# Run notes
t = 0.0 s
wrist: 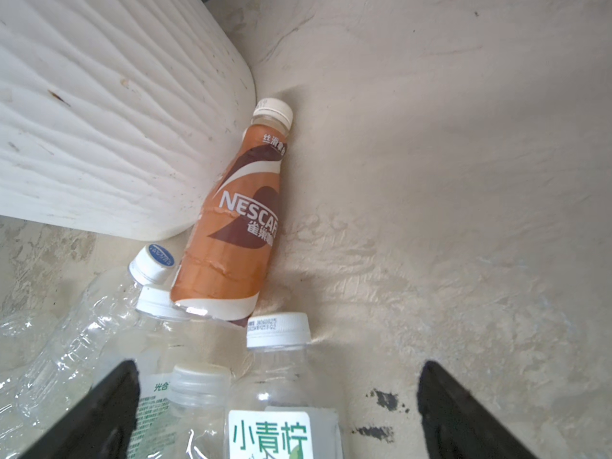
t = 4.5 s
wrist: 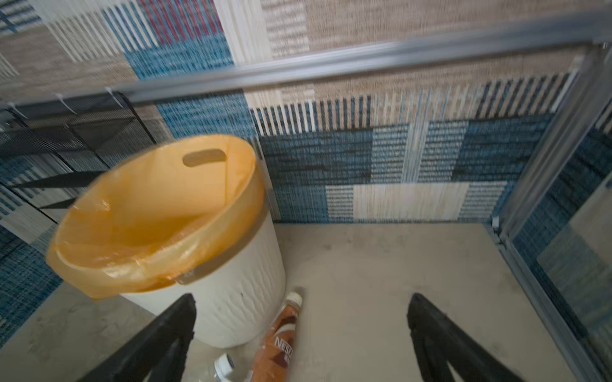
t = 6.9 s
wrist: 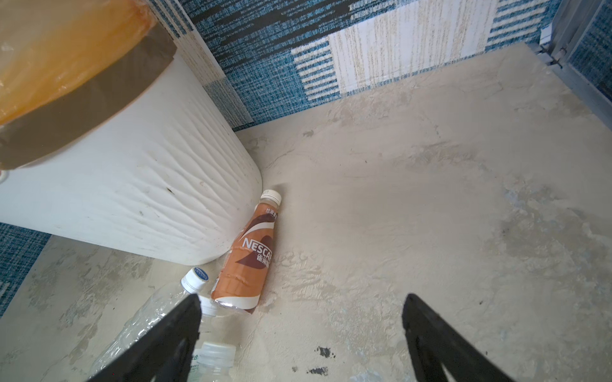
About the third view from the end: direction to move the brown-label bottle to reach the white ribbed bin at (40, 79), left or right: left
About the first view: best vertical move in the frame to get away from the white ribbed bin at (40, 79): down
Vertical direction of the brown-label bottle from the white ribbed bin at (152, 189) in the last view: down
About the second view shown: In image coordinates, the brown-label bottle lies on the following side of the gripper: left.
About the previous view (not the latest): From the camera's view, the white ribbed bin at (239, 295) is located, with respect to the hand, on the left.
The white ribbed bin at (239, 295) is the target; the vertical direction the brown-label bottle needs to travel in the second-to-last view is up.
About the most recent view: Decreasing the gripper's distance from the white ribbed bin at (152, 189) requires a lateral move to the left.
